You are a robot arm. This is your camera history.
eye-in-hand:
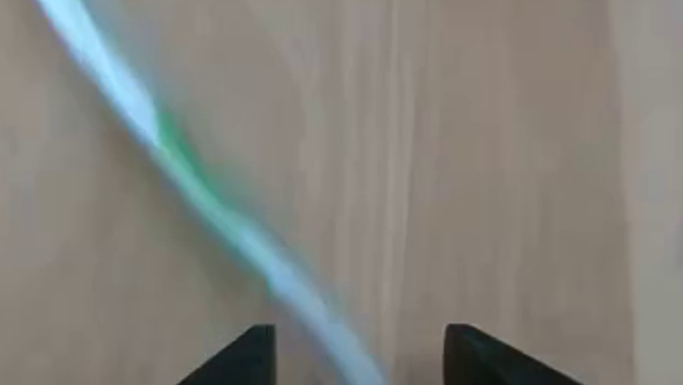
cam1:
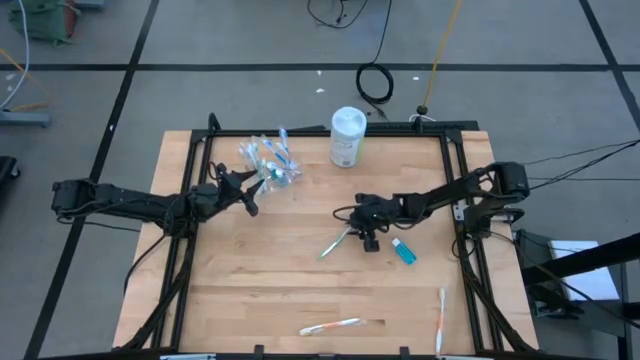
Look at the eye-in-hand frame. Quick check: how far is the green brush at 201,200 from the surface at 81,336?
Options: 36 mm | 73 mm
36 mm
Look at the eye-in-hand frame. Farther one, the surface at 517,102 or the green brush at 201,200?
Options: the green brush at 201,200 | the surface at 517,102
the surface at 517,102
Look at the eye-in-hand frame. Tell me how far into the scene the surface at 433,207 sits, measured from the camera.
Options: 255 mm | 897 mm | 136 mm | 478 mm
136 mm
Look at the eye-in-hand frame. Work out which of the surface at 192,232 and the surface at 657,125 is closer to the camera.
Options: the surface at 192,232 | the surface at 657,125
the surface at 192,232
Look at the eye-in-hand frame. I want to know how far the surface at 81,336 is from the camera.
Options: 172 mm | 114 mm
114 mm
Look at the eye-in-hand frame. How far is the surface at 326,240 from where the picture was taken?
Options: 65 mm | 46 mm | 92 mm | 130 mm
130 mm
